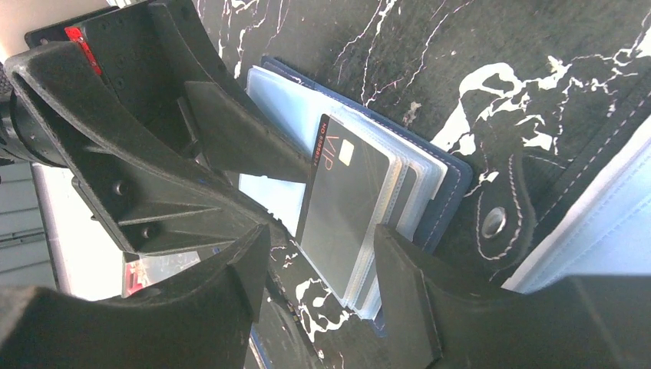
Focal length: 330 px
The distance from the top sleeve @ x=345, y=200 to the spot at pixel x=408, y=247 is 6.3 centimetres.
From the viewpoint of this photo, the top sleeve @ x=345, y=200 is 16.8 centimetres away.
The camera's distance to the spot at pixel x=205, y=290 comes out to 7.5 centimetres.
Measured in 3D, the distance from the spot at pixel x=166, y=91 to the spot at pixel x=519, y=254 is 17.9 centimetres.
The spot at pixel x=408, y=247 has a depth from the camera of 10.9 centimetres.
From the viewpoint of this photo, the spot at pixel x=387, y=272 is 12.0 centimetres away.
